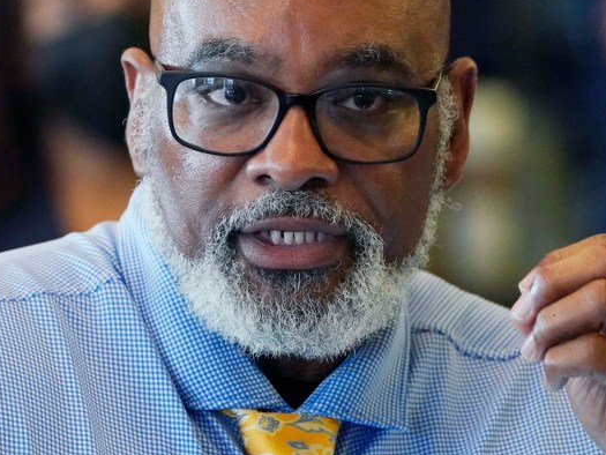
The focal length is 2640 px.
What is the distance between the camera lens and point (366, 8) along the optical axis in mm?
3384

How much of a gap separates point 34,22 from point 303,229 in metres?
3.79

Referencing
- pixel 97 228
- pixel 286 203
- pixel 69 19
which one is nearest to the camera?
pixel 286 203

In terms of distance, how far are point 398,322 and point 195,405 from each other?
1.42 feet

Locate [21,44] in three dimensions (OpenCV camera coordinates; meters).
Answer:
(-0.74, -0.48, 6.90)

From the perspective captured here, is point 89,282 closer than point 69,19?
Yes

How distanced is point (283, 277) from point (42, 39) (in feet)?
12.1

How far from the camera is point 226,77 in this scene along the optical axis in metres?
3.35

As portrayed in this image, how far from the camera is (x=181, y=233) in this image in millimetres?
3448

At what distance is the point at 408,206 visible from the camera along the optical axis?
3.49 metres

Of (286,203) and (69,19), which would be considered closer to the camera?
(286,203)

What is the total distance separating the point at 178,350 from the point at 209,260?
0.51ft

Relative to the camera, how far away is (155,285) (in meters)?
3.56

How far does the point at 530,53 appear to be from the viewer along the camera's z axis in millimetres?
7113

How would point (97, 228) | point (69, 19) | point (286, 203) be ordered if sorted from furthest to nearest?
point (69, 19) → point (97, 228) → point (286, 203)

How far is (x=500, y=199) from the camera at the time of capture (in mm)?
7107

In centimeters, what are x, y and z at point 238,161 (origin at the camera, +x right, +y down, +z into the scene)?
(-8, -8, 332)

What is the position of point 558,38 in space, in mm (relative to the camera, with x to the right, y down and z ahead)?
(684, -506, 7103)

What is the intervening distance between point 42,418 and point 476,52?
402 cm

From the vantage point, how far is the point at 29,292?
3466 millimetres

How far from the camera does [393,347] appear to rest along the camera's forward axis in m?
3.62

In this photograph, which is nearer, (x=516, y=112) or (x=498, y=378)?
(x=498, y=378)

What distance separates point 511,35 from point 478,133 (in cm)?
28
